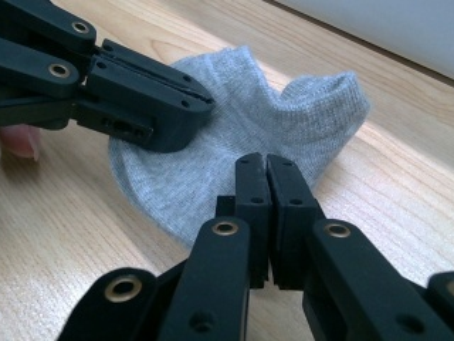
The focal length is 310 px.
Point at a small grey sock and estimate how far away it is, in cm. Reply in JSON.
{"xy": [297, 124], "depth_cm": 9.0}
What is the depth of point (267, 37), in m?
0.17
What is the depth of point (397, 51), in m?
0.15
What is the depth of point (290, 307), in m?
0.10
